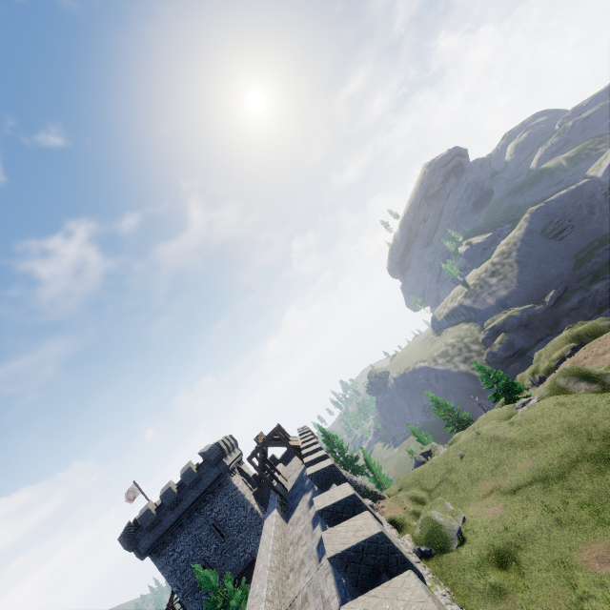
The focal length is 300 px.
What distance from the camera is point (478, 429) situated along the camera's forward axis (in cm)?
3431

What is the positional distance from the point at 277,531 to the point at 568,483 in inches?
807

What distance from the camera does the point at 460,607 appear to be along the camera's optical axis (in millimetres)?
17609

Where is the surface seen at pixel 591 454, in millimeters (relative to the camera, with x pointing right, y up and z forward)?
(20263, -10553, 21578)

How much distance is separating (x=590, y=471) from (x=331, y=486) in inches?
790

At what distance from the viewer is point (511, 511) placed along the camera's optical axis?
22.6m

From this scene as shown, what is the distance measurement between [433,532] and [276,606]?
18500 mm

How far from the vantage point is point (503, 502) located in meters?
23.9

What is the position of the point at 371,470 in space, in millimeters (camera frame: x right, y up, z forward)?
(9135, -22806, 42062)

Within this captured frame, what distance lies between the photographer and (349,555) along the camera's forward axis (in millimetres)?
6582

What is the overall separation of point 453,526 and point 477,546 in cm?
197

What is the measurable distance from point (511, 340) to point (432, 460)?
54175mm

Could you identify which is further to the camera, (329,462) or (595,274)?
(595,274)

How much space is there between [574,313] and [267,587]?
94046 mm

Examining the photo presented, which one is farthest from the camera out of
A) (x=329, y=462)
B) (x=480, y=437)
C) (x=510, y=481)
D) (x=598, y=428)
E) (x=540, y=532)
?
(x=480, y=437)

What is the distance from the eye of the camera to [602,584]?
607 inches

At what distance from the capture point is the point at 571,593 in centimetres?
1582

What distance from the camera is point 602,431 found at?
71.9 feet

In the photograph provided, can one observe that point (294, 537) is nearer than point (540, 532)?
Yes

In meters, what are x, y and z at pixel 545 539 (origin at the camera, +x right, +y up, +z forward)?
(15.12, -14.76, 19.16)

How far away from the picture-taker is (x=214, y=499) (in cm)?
3108

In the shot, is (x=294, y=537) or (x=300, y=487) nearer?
(x=294, y=537)

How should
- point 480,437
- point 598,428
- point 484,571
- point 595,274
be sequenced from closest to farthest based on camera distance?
point 484,571 → point 598,428 → point 480,437 → point 595,274
